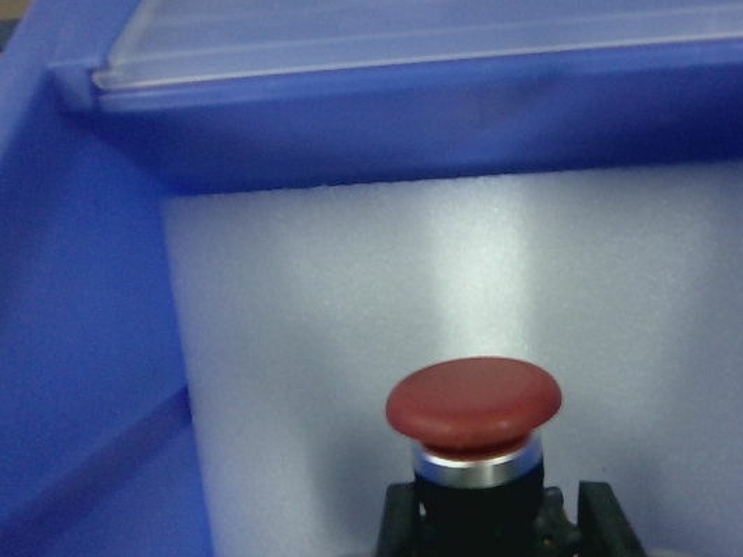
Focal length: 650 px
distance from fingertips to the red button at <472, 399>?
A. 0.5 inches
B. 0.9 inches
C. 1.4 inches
C
